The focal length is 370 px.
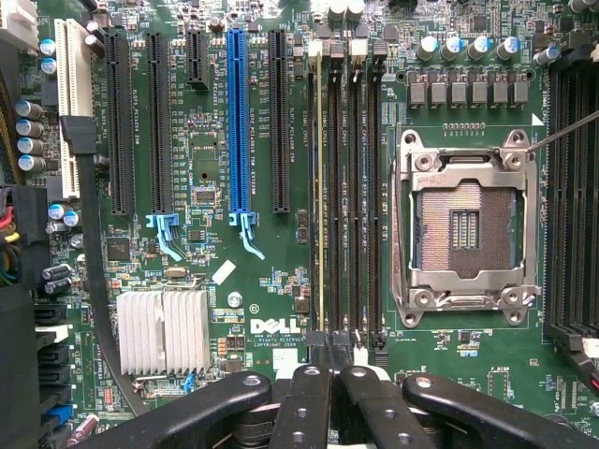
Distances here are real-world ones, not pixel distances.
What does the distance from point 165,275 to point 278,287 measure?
6.0 centimetres

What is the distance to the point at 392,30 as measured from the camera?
18.8 cm

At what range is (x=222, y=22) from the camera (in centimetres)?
18.8

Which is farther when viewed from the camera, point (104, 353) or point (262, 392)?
point (104, 353)

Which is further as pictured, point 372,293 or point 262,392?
point 372,293

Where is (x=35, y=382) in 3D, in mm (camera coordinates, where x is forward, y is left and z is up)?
(173, 125, -73)

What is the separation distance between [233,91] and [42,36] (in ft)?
0.344

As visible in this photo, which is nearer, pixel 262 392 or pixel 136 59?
pixel 262 392

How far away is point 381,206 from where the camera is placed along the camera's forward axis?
0.629 feet

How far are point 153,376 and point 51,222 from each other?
0.313 feet

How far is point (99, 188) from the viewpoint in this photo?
0.634 ft

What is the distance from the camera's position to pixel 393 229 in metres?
0.192

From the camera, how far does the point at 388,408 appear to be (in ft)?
0.289

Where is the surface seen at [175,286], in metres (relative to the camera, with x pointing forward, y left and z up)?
(0.196, 0.065, -0.031)

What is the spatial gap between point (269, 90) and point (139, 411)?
0.180 meters

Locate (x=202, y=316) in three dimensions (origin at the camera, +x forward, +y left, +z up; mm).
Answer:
(189, 49, -45)

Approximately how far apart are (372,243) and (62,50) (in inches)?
7.07

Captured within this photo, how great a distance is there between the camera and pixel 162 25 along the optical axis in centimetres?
18.9

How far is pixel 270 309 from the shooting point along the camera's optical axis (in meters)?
0.196

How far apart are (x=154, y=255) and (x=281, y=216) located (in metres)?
0.070

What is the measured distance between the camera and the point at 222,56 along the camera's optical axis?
18.9cm
